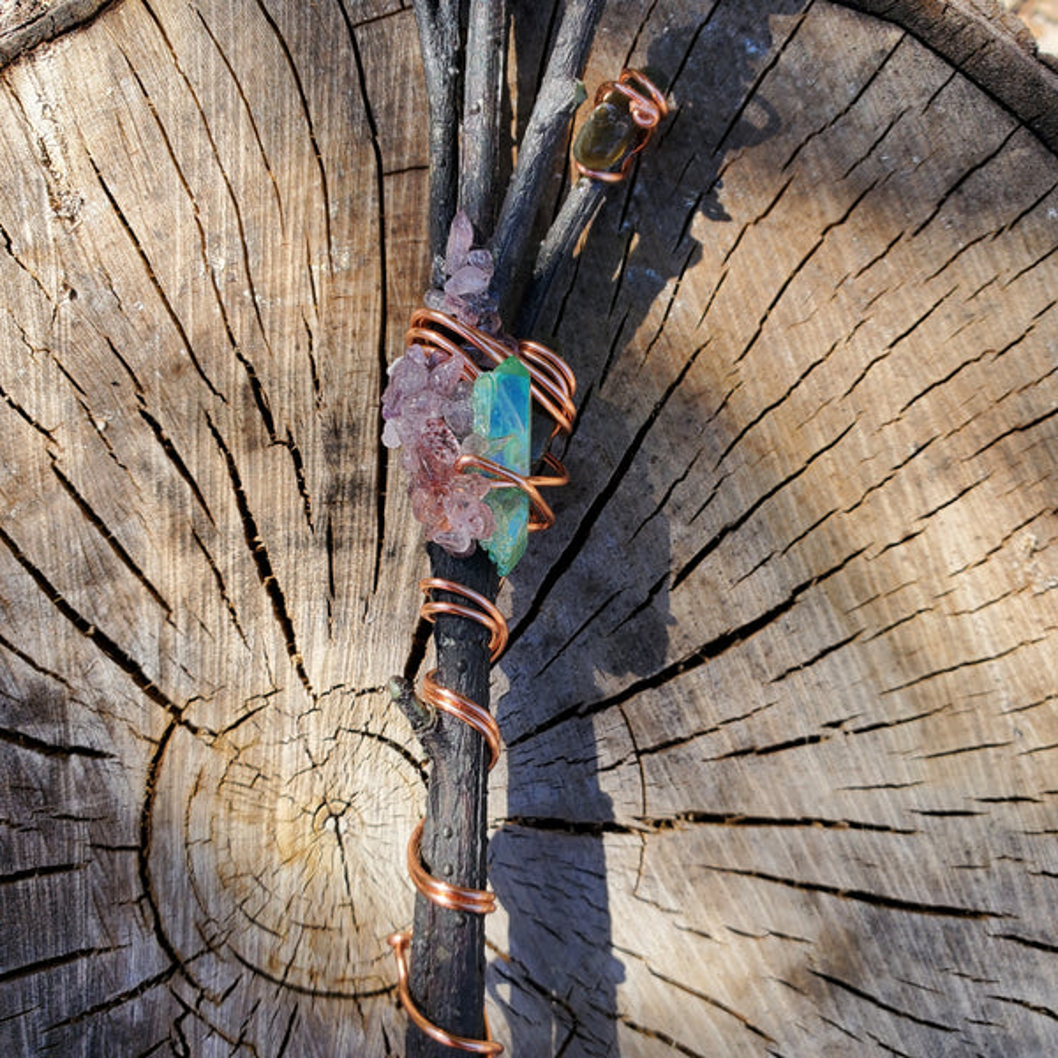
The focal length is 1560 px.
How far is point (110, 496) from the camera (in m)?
0.285
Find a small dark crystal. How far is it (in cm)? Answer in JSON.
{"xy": [607, 134], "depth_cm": 26.6}
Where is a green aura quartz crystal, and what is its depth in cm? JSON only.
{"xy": [508, 452], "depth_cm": 25.5}
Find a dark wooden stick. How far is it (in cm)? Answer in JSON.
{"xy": [455, 822], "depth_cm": 25.4}
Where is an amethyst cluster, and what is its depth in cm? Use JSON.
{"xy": [443, 406], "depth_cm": 25.7}
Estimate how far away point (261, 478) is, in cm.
28.7
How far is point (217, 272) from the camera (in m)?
0.287
